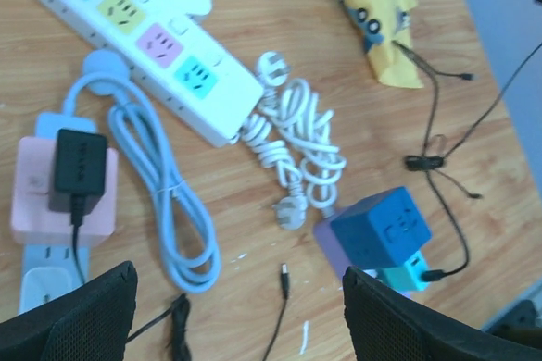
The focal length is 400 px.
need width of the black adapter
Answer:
2.5 cm
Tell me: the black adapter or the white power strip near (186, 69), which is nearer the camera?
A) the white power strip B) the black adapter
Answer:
B
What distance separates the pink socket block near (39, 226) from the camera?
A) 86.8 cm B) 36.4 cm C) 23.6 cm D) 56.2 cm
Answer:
C
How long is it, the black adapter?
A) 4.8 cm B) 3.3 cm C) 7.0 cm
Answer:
A
